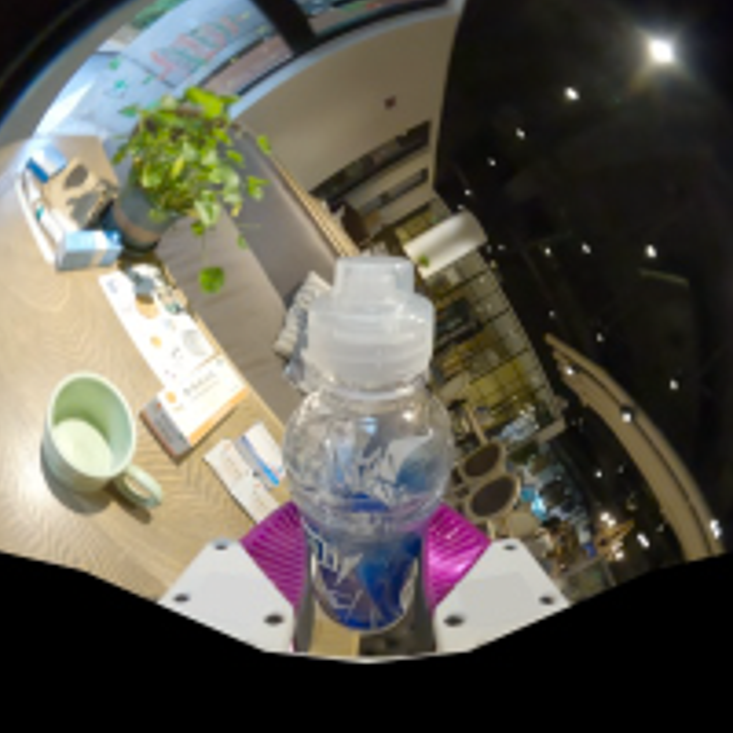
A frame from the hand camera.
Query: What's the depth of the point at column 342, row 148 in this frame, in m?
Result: 2.536
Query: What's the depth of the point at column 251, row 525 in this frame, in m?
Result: 0.395
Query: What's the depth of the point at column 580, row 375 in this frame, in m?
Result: 4.386
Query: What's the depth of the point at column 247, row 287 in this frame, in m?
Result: 1.174
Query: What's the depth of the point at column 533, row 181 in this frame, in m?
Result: 2.917
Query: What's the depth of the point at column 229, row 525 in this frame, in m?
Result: 0.363
